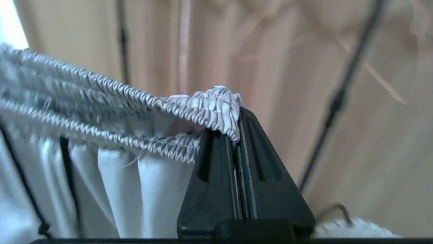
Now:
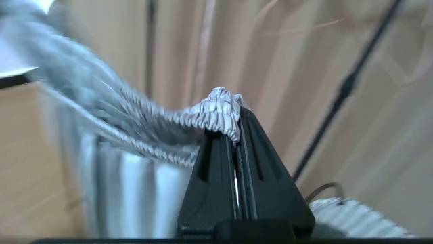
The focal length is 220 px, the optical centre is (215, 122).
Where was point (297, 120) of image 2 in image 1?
[289, 138]
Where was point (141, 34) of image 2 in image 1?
[117, 64]
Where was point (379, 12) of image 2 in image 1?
[360, 21]
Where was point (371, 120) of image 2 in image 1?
[367, 132]
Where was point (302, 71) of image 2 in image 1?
[288, 87]
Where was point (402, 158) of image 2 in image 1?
[405, 169]
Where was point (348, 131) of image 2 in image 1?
[345, 145]
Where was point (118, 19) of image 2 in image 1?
[93, 50]
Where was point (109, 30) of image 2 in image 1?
[84, 61]
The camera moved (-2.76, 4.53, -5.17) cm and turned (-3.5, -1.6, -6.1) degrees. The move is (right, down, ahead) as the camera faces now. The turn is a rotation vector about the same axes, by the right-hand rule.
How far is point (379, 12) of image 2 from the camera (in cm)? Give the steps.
Match in image 1: (360, 21)
Lens distortion: small
Without the rotation = (360, 21) rotated by (3.5, 1.6, 6.1) degrees = (385, 19)
Parallax in y = 19 - 12 = 7 px, too small to triangulate
Depth by eye: about 56.7 cm
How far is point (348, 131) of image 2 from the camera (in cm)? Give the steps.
Match in image 1: (345, 145)
Lens distortion: small
Without the rotation = (345, 145) rotated by (3.5, 1.6, 6.1) degrees = (350, 146)
Parallax in y = 146 - 131 = 15 px
Pixels from centre = 146 - 122 = 24 px
Depth = (focal length * move down - pixels from centre * move ahead) / parallax = (220 * 4.53 - 24 * (-5.17)) / 15 = (996.6 - (-124.08)) / 15 = 1120.68 / 15 = 74.7 cm
